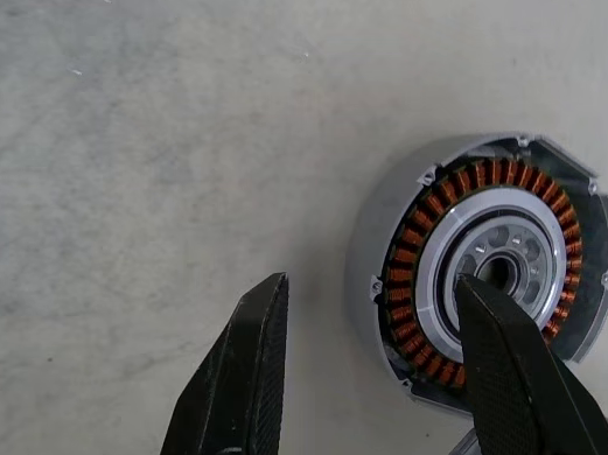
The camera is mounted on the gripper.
1. Could you check if the motor housing located at x=495, y=257 is closer to the camera than 6 centimetres? (Y/N)
N
2. The spot at pixel x=182, y=415 is how far from the camera?
approx. 6.5 centimetres
3. How far off is the spot at pixel x=74, y=46 from whoever took this picture?
approx. 11.0 centimetres
4. Estimate the camera's range to the spot at pixel x=424, y=204.
approx. 12.7 centimetres
